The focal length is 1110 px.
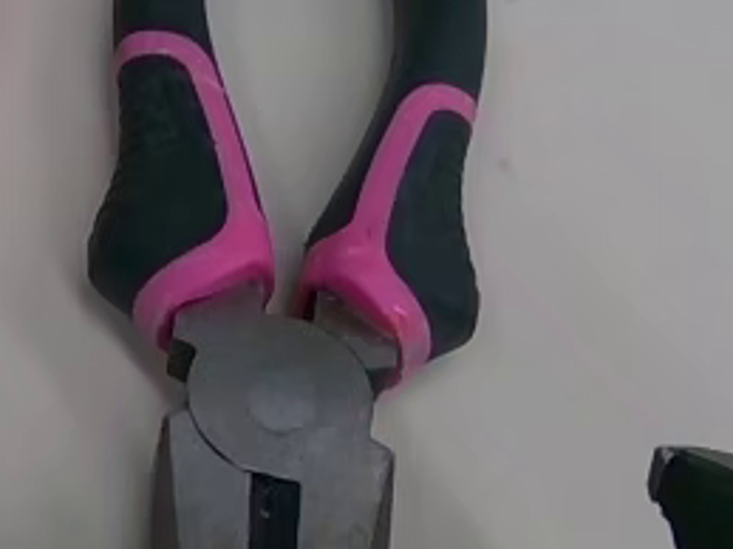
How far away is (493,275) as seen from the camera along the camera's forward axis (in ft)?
0.55

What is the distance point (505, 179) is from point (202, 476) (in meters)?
0.08

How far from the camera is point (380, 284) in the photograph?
143 mm

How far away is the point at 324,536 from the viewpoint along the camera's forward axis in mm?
125

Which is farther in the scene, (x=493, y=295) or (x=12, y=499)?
(x=493, y=295)

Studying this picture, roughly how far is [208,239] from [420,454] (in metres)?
0.04

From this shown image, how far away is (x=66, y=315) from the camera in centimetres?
14.6

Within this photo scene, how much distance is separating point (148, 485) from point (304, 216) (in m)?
0.05

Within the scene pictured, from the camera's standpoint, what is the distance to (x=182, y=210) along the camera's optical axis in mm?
144

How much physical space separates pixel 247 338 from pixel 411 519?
0.100 ft

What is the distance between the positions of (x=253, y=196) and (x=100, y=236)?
0.068ft

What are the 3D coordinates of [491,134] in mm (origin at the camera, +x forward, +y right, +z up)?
(184, 19, 22)

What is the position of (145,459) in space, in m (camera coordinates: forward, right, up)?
(0.136, -0.027, -0.023)

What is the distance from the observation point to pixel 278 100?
179 mm

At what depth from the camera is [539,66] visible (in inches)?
7.71

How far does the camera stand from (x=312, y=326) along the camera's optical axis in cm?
14.1

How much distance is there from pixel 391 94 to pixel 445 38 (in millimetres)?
14

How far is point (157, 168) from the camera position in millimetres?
147

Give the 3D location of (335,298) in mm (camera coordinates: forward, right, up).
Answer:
(146, -4, -3)

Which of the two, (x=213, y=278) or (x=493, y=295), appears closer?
(x=213, y=278)
